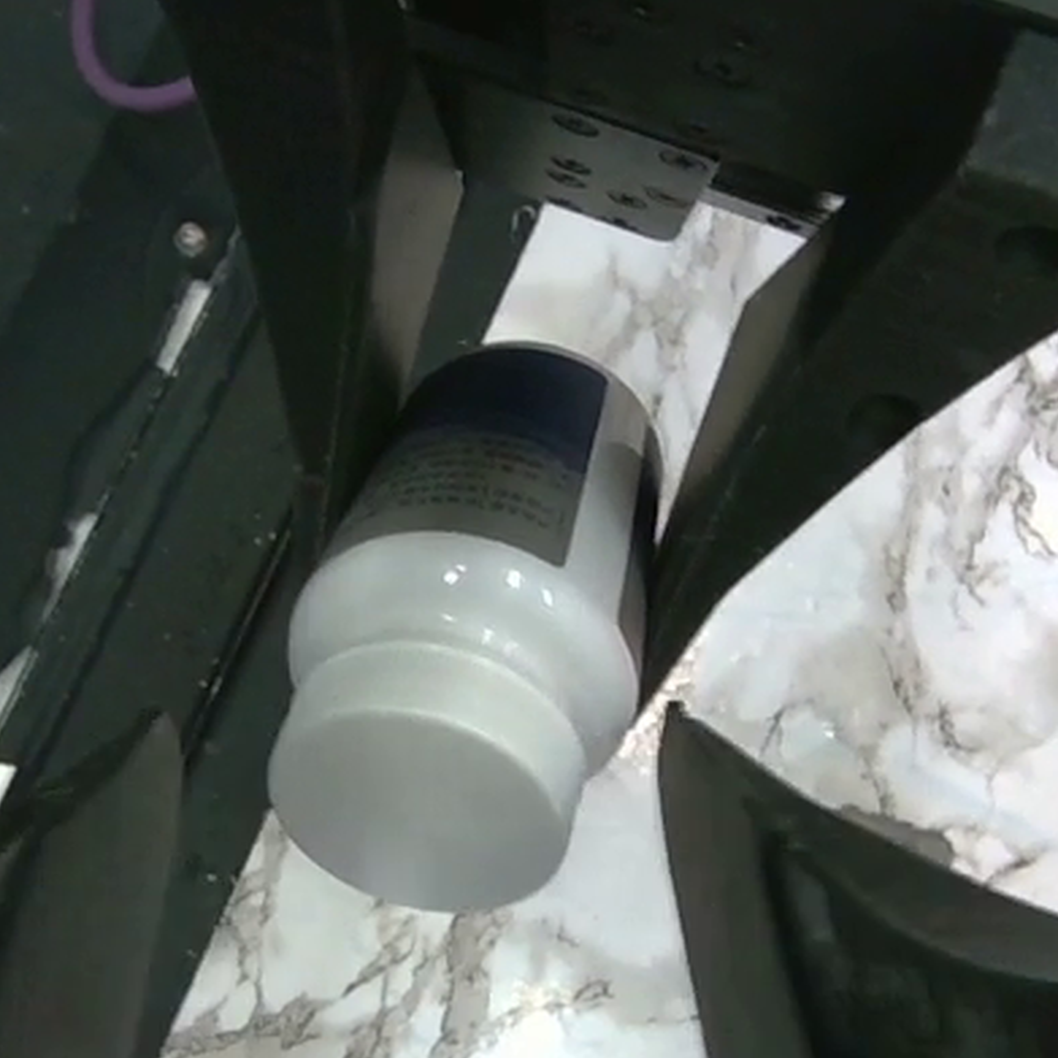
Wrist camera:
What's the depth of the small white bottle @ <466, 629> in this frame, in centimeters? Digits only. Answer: 13.1
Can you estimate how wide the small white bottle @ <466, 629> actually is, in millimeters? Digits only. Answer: 46
